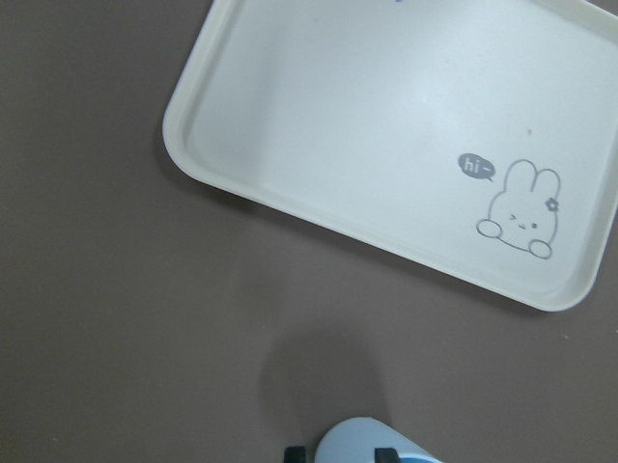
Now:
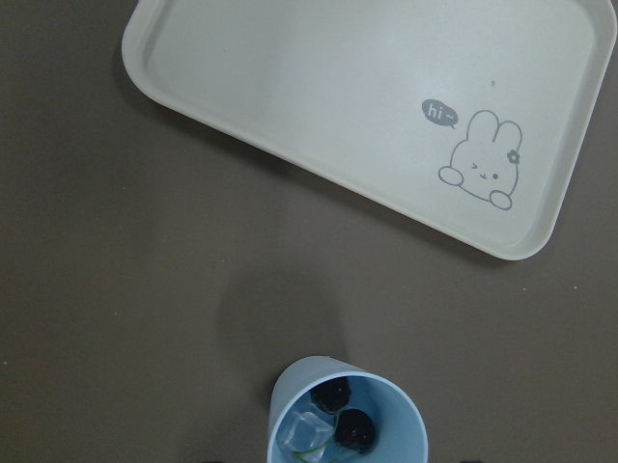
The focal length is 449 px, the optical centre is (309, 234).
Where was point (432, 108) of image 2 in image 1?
[468, 162]
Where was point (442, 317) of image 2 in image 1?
[484, 370]
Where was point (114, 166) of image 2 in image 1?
[160, 243]
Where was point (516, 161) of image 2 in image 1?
[554, 209]
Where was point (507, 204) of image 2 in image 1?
[547, 253]
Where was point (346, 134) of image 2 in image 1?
[382, 195]
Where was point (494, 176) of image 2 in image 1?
[533, 225]
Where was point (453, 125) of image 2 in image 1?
[490, 178]
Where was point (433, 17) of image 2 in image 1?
[465, 68]
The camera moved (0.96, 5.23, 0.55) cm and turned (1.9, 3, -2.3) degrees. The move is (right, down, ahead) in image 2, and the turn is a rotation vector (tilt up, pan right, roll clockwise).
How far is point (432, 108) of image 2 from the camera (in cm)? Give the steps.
In image 1: (468, 162)
Lens distortion: small
Corrected for the turn = (468, 162) rotated by (-1.9, -3, 2.3) degrees = (444, 184)
Disparity in y = 184 - 108 = 76 px
Pixels from centre = 184 - 234 = -50 px
Depth = (focal length * move down - pixels from centre * move ahead) / disparity = (449 * 5.23 - (-50) * 0.55) / 76 = (2348.27 - (-27.5)) / 76 = 2375.77 / 76 = 31.3 cm
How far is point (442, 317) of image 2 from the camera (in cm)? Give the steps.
In image 1: (484, 370)
Lens distortion: small
Corrected for the turn = (484, 370) rotated by (-1.9, -3, 2.3) degrees = (453, 390)
Disparity in y = 390 - 317 = 73 px
Pixels from centre = 390 - 234 = 156 px
Depth = (focal length * move down - pixels from centre * move ahead) / disparity = (449 * 5.23 - 156 * 0.55) / 73 = (2348.27 - 85.8) / 73 = 2262.47 / 73 = 31.0 cm
